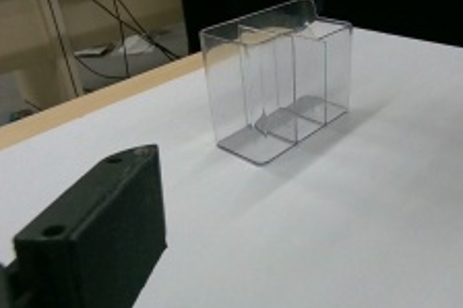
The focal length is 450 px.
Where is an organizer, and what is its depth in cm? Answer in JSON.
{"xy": [278, 52], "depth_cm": 33.3}
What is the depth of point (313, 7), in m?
0.43
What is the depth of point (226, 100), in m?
0.36
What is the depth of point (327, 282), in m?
0.26
